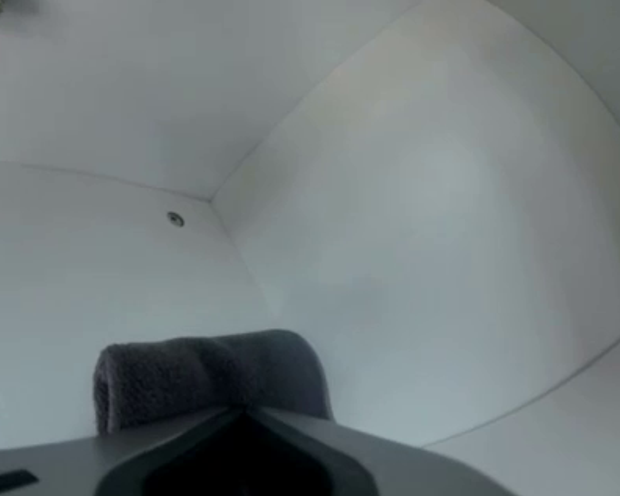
In this image, the depth of the dark grey cloth at (210, 379) is roughly 9.1 centimeters.
The nearer to the camera, of pixel (401, 224) and pixel (193, 388), is pixel (193, 388).
Pixel (199, 348) appears at a camera distance of 9.4 centimeters.
From the lens, pixel (376, 337) is about 15.6 centimeters away.
